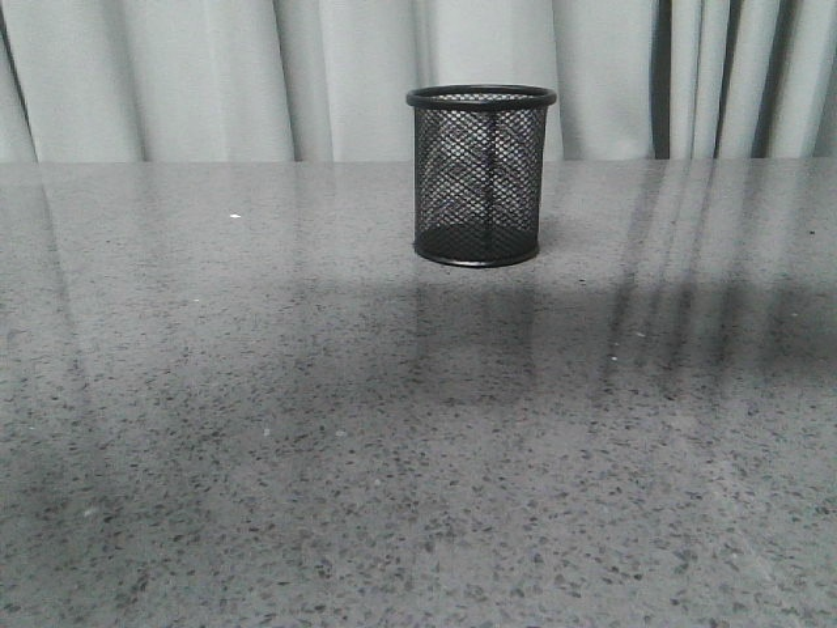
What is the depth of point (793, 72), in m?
0.663
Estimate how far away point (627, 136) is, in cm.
70.0
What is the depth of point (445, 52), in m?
0.649
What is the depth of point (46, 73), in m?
0.634
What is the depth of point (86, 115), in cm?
65.0
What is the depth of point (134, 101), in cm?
66.6
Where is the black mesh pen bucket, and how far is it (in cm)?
(485, 215), 37.1 cm
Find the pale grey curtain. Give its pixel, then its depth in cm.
(81, 80), 63.7 cm
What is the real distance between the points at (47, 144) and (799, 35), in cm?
77.5
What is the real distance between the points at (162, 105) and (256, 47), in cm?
14.0
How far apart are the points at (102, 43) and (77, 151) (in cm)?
11.1
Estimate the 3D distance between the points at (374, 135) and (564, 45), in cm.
22.6
